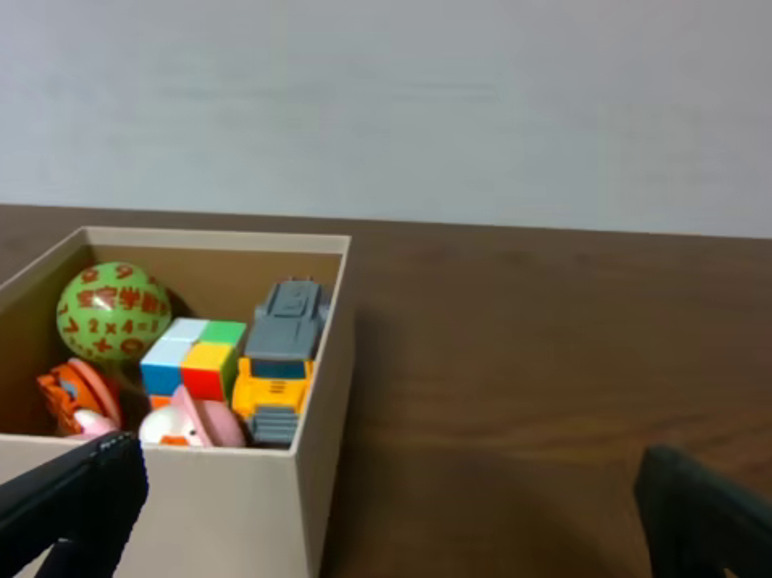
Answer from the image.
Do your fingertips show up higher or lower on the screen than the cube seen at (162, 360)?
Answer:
lower
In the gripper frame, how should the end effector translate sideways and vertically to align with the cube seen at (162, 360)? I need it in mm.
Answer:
left: 131 millimetres, then down: 93 millimetres
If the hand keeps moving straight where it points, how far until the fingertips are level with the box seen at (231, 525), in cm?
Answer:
7.1 centimetres
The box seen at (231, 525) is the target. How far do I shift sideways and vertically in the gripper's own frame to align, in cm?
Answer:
left: 5.9 centimetres, then down: 9.4 centimetres
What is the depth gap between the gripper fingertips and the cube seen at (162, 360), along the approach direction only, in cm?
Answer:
18.6 centimetres
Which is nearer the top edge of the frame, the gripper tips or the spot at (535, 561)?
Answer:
the gripper tips
